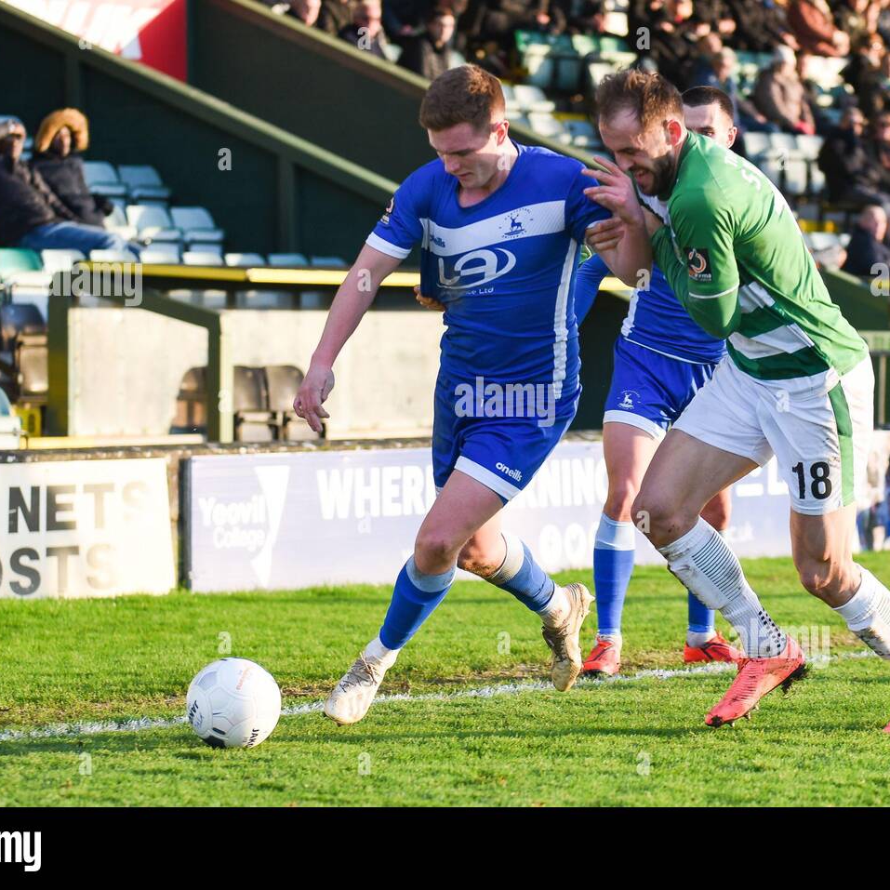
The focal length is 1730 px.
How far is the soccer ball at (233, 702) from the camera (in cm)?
557.0
